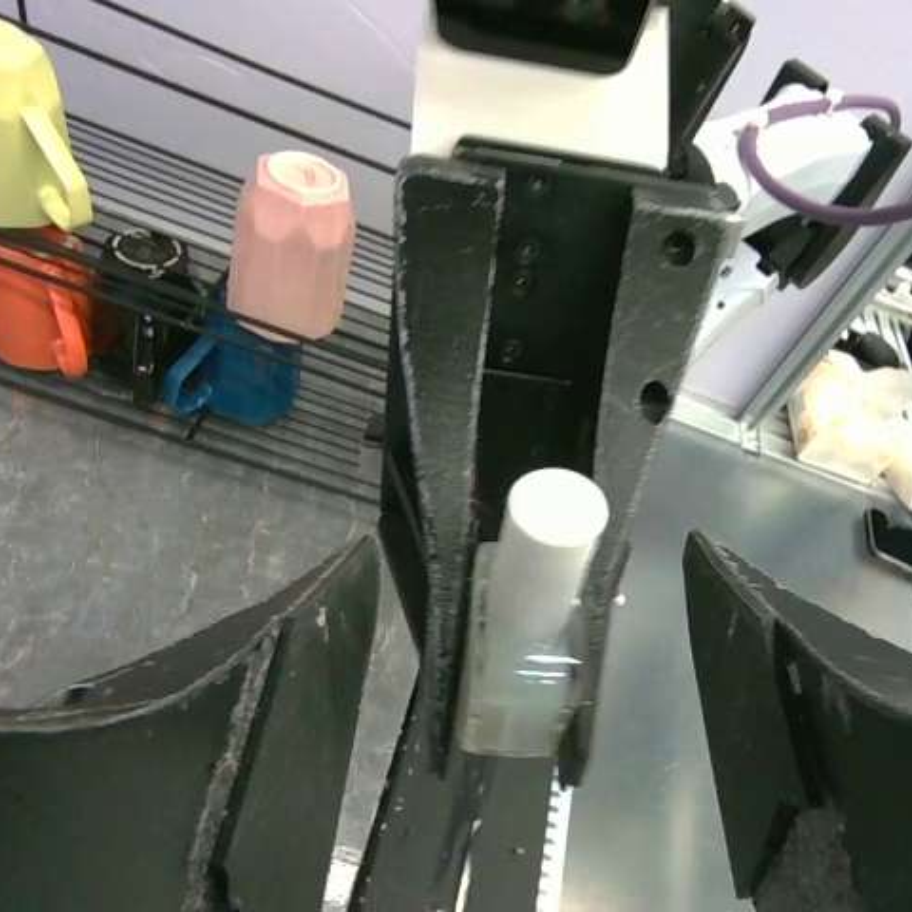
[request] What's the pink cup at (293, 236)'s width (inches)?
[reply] 3.0 inches
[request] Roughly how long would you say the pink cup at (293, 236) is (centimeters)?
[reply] 11.5 centimeters
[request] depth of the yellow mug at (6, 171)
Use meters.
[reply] 0.482 meters
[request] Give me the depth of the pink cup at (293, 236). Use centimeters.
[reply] 47.7 centimeters
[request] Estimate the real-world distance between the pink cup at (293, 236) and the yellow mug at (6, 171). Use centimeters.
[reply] 19.6 centimeters
